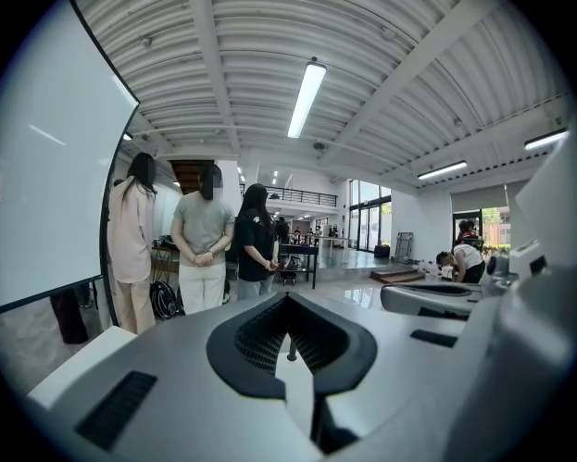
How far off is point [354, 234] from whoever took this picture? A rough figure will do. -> Roughly 4.9 meters.
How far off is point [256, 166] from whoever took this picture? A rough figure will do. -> Roughly 2.8 meters.
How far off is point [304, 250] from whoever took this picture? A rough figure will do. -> Roughly 2.6 meters.
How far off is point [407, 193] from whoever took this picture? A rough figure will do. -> Roughly 3.6 meters.
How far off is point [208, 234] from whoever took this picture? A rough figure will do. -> Roughly 0.9 meters.
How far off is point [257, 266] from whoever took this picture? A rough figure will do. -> Roughly 1.1 meters.
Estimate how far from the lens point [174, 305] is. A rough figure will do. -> Roughly 1.2 meters.
